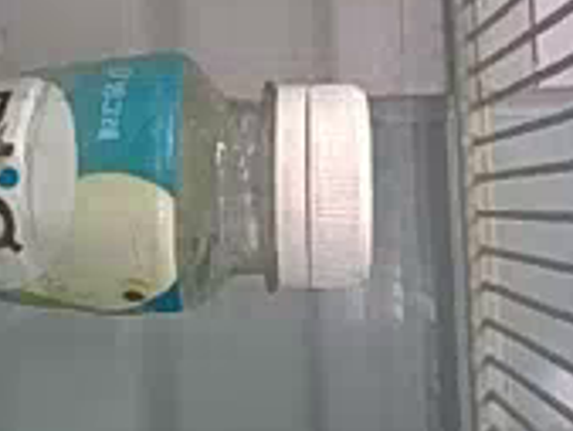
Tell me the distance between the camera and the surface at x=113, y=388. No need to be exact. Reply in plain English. Maybe 391 millimetres.
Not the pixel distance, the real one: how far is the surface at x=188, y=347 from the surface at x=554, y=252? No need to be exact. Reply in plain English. About 194 millimetres.
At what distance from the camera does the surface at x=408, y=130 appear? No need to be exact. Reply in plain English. It's roughly 391 millimetres from the lens.
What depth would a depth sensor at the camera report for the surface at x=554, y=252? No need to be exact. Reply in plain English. The surface at x=554, y=252 sits about 389 millimetres away.
